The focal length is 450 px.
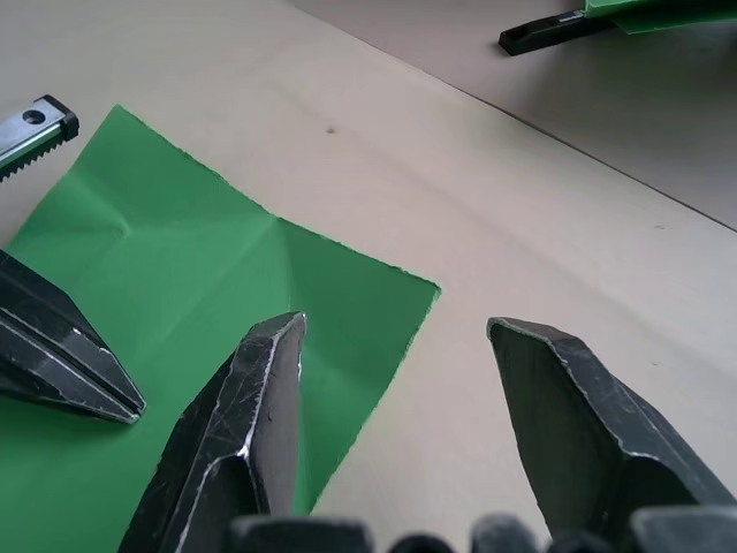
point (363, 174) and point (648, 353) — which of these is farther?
point (363, 174)

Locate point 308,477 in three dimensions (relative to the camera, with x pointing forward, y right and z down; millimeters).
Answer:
(123, -17, 56)

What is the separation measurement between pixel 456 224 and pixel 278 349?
10.7 centimetres

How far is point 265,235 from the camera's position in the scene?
0.165 m

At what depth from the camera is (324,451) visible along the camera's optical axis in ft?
0.410

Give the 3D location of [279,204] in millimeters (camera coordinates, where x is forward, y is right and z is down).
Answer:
(175, -35, -27)

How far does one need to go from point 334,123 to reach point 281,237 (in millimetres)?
66

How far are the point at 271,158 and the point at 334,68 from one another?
0.066m

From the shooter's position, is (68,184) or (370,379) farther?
(68,184)

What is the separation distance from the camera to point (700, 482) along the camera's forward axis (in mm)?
54

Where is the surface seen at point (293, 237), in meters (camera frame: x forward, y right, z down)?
(0.166, -0.028, -0.013)

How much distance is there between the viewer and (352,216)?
0.172m

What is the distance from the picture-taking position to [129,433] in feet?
0.430

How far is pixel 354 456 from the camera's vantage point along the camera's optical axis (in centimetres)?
12.3

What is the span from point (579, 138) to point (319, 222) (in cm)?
11.4

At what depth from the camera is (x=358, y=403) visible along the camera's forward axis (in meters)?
0.132

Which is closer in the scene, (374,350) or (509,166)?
(374,350)

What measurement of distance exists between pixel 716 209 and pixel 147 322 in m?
0.205

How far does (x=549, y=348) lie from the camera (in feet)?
0.245

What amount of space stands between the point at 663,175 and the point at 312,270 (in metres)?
0.139

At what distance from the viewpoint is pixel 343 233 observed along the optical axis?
16.7cm
